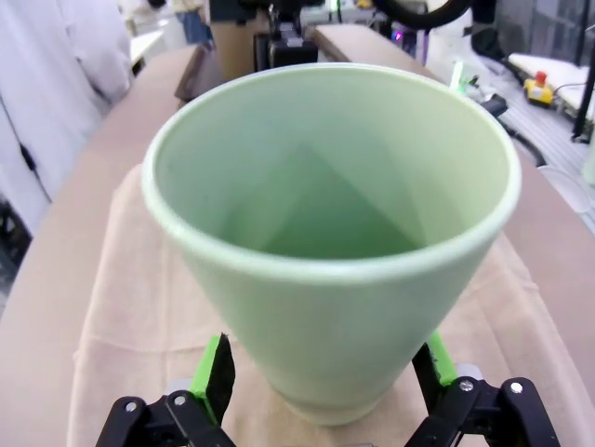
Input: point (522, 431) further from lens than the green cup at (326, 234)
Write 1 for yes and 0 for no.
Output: 0
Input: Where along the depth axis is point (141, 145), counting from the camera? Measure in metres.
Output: Roughly 0.423 metres
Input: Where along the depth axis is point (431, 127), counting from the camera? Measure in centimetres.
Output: Roughly 9.2 centimetres
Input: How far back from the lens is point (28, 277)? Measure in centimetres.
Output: Roughly 26.8 centimetres
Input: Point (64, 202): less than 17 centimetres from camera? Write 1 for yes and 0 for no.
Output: 0
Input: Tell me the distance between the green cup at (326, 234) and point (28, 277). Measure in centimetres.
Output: Roughly 32.2 centimetres
